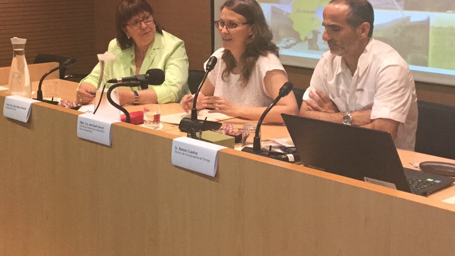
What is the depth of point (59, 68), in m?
3.54
